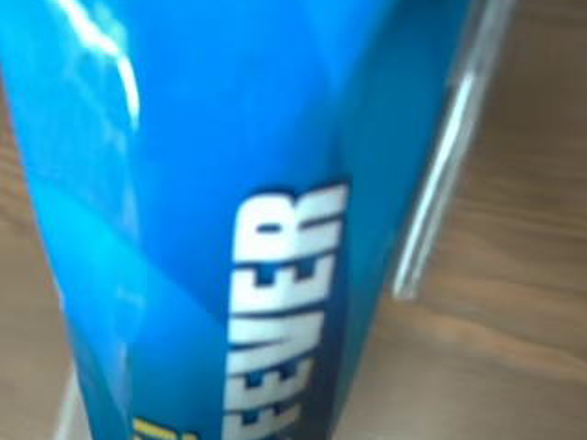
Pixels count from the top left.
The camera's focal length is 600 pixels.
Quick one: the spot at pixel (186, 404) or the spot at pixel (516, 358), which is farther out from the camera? spot at pixel (516, 358)
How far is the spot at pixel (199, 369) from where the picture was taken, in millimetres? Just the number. 49
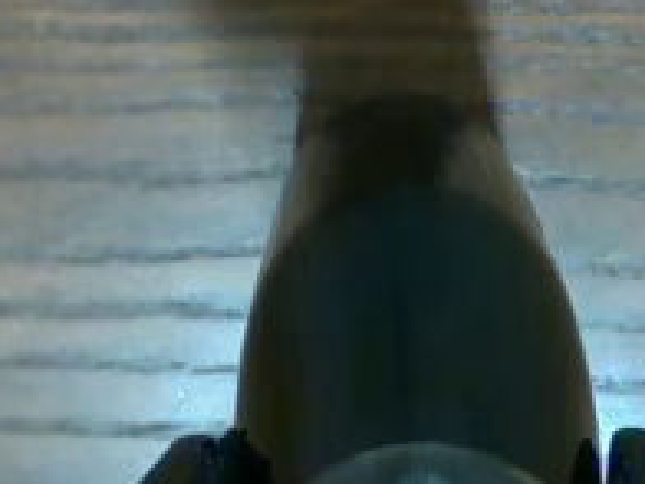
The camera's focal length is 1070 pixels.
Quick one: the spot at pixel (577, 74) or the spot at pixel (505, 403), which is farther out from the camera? spot at pixel (577, 74)
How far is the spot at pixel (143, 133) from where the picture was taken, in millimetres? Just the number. 164
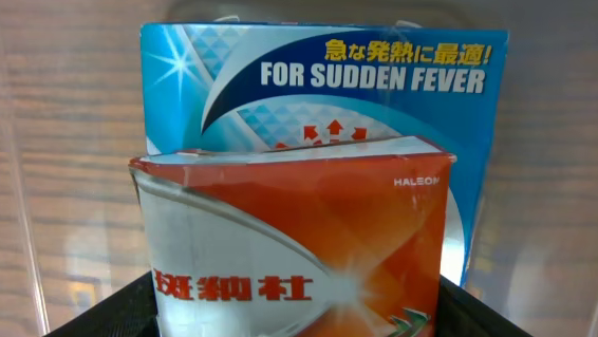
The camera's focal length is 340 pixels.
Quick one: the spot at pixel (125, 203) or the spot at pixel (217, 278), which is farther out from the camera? spot at pixel (125, 203)
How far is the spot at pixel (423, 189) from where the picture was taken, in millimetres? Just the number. 69
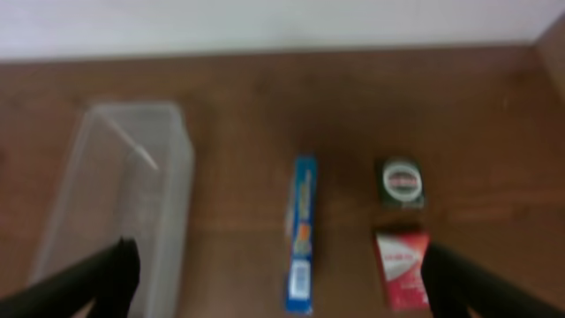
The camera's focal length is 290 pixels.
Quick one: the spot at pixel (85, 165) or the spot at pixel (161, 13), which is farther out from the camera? spot at pixel (161, 13)
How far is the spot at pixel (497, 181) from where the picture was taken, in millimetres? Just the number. 445
